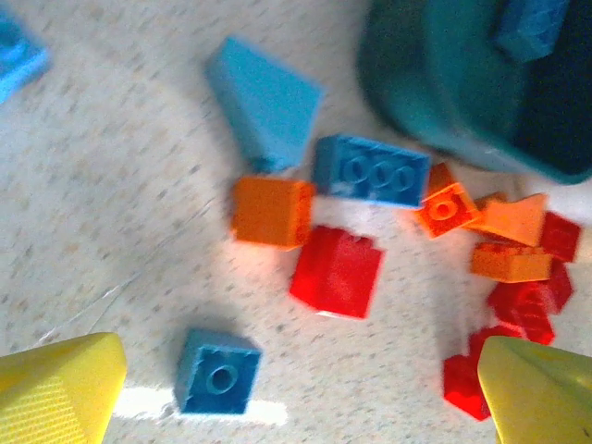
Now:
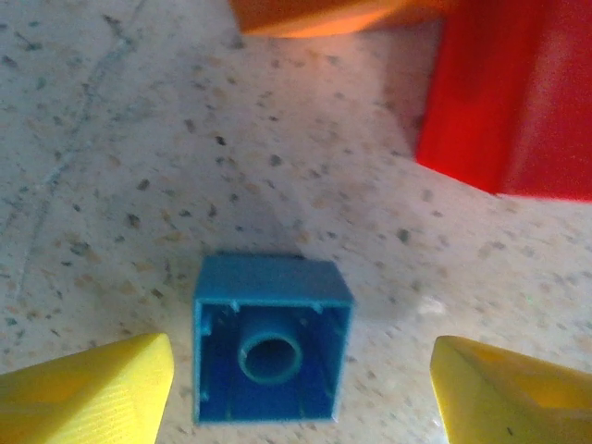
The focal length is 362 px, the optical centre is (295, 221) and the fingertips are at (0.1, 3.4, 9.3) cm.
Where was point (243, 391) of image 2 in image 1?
[206, 397]
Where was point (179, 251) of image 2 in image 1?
[175, 327]
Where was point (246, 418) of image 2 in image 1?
[206, 412]
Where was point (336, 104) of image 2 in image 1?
[259, 266]
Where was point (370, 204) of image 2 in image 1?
[268, 311]
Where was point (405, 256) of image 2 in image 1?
[280, 338]
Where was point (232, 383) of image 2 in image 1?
[200, 394]
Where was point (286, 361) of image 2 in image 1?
[227, 382]
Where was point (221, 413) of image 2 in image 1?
[195, 408]
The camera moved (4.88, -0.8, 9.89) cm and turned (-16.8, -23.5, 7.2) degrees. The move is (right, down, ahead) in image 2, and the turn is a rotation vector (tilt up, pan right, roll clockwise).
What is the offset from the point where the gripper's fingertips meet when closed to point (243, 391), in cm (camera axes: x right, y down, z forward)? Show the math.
Same point in image 1: (206, 397)
Lens distortion: small
Corrected for the turn = (206, 397) rotated by (16.8, 23.5, -7.2) degrees = (373, 277)
Disparity in x = 373 - 243 = 130 px
Pixels from centre = 373 - 295 = 78 px
Depth = (focal length * move right - pixels from centre * move ahead) / disparity = (362 * 4.88 - 78 * 9.89) / 130 = (1766.56 - 771.42) / 130 = 995.14 / 130 = 7.7 cm
Right of the camera = (x - centre x) * depth / focal length = (243 - 295) * 7.7 / 362 = -1.1 cm
Down from the camera = (y - centre y) * depth / focal length = (391 - 221) * 7.7 / 362 = 3.6 cm
Offset = (right, down, depth) - fingertips = (-1.1, 3.6, 7.7) - (0.1, 3.4, 9.3) = (-1.2, 0.2, -1.6) cm
Between the fingers? yes
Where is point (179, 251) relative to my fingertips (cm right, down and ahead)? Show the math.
Same point in image 1: (175, 327)
Lens distortion: small
Corrected for the turn = (175, 327) rotated by (16.8, 23.5, -7.2) degrees = (337, 219)
Disparity in x = 337 - 179 = 158 px
Pixels from centre = 337 - 295 = 42 px
Depth = (focal length * move right - pixels from centre * move ahead) / disparity = (362 * 4.88 - 42 * 9.89) / 158 = (1766.56 - 415.38) / 158 = 1351.18 / 158 = 8.6 cm
Right of the camera = (x - centre x) * depth / focal length = (179 - 295) * 8.6 / 362 = -2.8 cm
Down from the camera = (y - centre y) * depth / focal length = (251 - 221) * 8.6 / 362 = 0.7 cm
Offset = (right, down, depth) - fingertips = (-2.8, 0.7, 8.6) - (0.1, 3.4, 9.3) = (-2.9, -2.7, -0.7) cm
Between the fingers? no
